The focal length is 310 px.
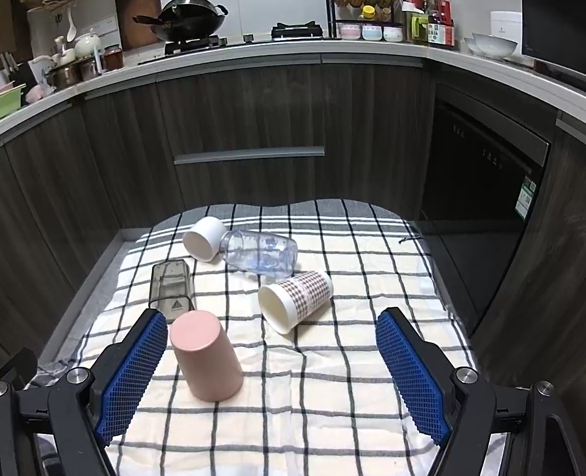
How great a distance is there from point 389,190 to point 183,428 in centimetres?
111.5

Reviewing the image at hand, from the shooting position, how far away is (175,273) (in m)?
0.478

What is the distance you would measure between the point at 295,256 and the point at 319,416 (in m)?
0.264

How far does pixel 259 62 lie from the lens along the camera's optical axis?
3.024 ft

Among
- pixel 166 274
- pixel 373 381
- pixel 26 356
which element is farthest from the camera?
pixel 166 274

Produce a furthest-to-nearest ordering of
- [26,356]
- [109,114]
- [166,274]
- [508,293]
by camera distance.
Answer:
[109,114], [508,293], [166,274], [26,356]

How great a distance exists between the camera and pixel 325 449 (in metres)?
0.289

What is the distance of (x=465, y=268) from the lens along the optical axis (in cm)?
83.0

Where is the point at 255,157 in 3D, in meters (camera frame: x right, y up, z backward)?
(-0.139, 0.303, -1.144)

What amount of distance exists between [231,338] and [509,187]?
2.162ft

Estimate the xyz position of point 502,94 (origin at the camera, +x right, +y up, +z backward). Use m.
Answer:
(0.493, 0.322, -0.538)

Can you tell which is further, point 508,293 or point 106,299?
point 106,299

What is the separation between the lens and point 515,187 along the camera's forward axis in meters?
0.551

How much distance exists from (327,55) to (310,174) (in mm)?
458

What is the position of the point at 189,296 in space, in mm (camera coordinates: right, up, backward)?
(-168, -97, -479)

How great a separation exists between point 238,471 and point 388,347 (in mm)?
286

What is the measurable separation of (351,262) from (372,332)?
151 mm

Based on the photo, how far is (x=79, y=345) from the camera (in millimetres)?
397

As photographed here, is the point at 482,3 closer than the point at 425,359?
No

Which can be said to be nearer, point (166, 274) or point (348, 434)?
point (348, 434)

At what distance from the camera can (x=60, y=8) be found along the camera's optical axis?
1.005 metres

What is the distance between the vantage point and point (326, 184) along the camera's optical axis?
1202 millimetres

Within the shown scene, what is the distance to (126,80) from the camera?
0.936 meters
